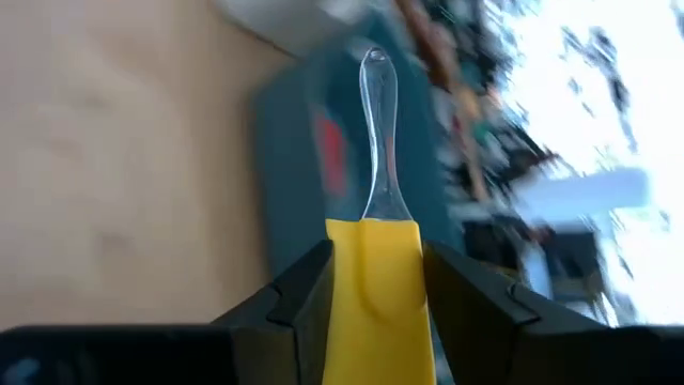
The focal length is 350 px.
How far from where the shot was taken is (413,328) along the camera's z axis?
3.67 inches

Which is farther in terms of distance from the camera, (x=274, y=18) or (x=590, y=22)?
(x=590, y=22)

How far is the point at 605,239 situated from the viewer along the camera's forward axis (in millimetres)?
2310

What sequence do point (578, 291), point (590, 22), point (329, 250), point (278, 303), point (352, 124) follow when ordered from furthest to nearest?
point (590, 22)
point (578, 291)
point (352, 124)
point (329, 250)
point (278, 303)

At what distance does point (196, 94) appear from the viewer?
0.166 m

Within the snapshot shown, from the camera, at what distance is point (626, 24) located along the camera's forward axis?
2.450m

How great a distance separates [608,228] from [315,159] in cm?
281.1

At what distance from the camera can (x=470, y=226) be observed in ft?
8.557

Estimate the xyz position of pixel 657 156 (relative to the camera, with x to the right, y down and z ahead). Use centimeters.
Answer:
(210.7, -26.4, 230.9)

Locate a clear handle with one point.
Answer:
[376, 127]

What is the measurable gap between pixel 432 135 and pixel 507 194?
2.541m

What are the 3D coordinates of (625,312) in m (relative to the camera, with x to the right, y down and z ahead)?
(1.840, 0.764, 2.245)

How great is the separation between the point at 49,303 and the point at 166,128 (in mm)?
76

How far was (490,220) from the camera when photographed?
8.381 ft

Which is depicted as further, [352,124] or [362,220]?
[352,124]

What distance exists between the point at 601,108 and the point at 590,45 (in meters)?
0.483

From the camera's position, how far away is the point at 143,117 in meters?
0.138

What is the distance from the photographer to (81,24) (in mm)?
122

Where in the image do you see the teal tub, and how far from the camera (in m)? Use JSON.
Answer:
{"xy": [305, 183], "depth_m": 0.159}
